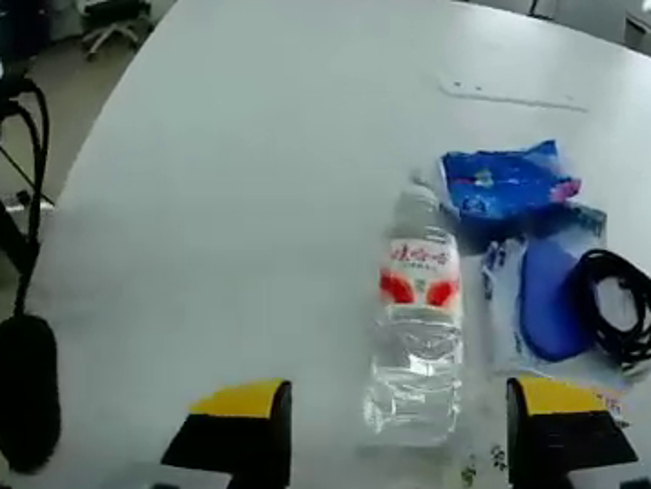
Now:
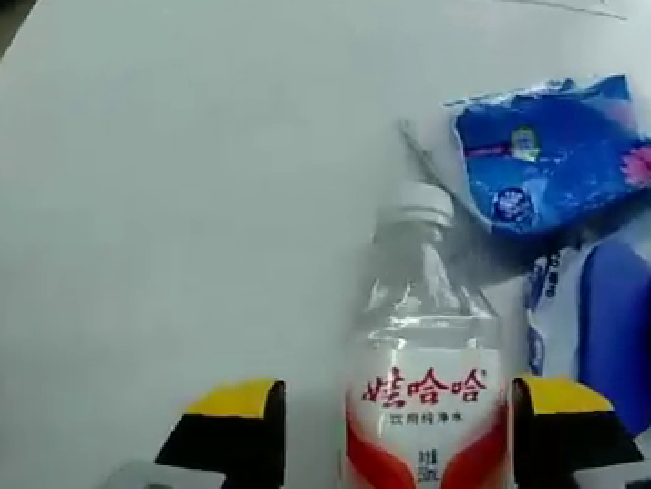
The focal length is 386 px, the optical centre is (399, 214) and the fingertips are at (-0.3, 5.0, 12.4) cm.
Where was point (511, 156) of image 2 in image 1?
[475, 184]
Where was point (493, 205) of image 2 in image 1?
[462, 203]
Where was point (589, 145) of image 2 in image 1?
[528, 181]
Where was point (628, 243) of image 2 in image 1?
[556, 242]
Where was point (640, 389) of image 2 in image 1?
[567, 331]
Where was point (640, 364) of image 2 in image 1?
[567, 314]
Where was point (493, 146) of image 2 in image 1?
[464, 178]
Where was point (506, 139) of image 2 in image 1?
[472, 175]
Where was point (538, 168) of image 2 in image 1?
[492, 192]
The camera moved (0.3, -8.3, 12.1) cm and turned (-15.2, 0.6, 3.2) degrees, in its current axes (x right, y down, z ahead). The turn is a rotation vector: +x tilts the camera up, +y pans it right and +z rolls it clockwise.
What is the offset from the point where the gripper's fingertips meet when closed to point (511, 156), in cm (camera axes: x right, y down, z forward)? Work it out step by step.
Same point in image 1: (475, 184)
Lens distortion: small
Without the rotation = (475, 184) rotated by (15.2, -0.6, -3.2) degrees = (470, 72)
Disparity in y = 72 - 156 = -84 px
Pixels from centre = 72 - 214 = -142 px
Depth = (focal length * move down - pixels from centre * move ahead) / disparity = (386 * (-8.3) - (-142) * 12.1) / (-84) = (-3203.8 - (-1718.2)) / (-84) = -1485.6 / (-84) = 17.7 cm
Right of the camera: about 5.3 cm
Down from the camera: about -2.8 cm
From the fingertips = (right, down, depth) - fingertips = (5.3, -2.8, 17.7) - (-0.3, 5.0, 12.4) = (5.6, -7.8, 5.3) cm
Between the fingers? no
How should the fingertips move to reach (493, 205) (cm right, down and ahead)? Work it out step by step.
Same point in image 1: (462, 203)
Lens distortion: small
Without the rotation = (462, 203) rotated by (15.2, -0.6, -3.2) degrees = (457, 94)
Disparity in y = 94 - 205 = -111 px
Pixels from centre = 94 - 214 = -120 px
Depth = (focal length * move down - pixels from centre * move ahead) / disparity = (386 * (-8.3) - (-120) * 12.1) / (-111) = (-3203.8 - (-1452)) / (-111) = -1751.8 / (-111) = 15.8 cm
Right of the camera = (x - centre x) * depth / focal length = (493 - 399) * 15.8 / 386 = 3.8 cm
Down from the camera = (y - centre y) * depth / focal length = (205 - 214) * 15.8 / 386 = -0.4 cm
From the fingertips = (right, down, depth) - fingertips = (3.8, -0.4, 15.8) - (-0.3, 5.0, 12.4) = (4.1, -5.4, 3.4) cm
Between the fingers? no
